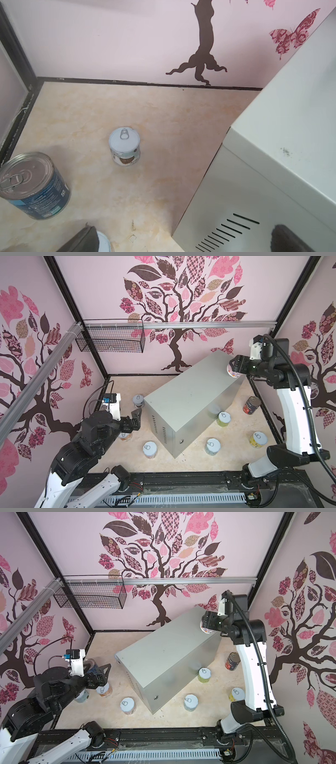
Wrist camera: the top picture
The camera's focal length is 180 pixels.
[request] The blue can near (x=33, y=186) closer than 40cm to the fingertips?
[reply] Yes.
